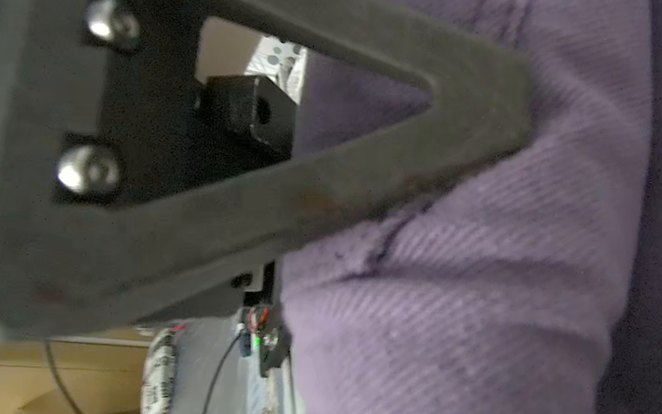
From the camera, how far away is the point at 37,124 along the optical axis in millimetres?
73

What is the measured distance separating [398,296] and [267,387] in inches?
13.46

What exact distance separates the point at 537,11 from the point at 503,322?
50 mm

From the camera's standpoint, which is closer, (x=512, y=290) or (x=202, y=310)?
(x=512, y=290)

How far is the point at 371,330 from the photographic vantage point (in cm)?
7.0

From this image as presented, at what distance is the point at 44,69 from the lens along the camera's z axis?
0.07m

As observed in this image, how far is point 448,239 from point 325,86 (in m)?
0.04

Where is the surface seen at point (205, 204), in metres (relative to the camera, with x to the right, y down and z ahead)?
(-0.017, -0.001, 0.071)

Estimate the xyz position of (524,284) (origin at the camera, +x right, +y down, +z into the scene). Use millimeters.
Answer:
(29, 11, 65)

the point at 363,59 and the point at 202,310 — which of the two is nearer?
the point at 363,59

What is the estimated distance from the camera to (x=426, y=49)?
7.2 centimetres

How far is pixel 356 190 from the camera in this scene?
0.07 m

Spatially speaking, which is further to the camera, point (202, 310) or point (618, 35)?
point (202, 310)

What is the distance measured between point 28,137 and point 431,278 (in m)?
0.06

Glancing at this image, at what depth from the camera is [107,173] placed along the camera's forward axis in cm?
7.5

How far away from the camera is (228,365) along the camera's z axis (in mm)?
520

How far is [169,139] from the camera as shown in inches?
3.31

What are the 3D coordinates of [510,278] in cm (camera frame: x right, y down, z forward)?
(2.7, 1.0, 6.5)

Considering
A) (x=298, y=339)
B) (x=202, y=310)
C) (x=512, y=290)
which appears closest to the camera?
(x=512, y=290)

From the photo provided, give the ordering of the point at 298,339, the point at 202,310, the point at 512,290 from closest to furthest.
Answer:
the point at 512,290
the point at 298,339
the point at 202,310

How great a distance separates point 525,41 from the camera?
0.243ft

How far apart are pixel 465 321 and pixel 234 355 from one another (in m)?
0.47
